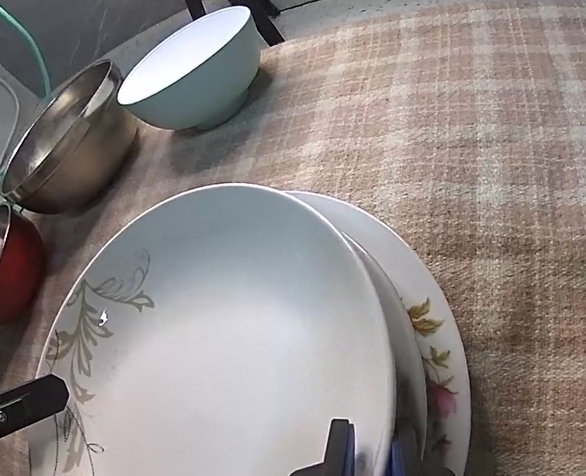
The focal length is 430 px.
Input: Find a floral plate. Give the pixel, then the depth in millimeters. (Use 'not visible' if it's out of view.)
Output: (435, 352), 139 mm
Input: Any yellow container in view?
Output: No.
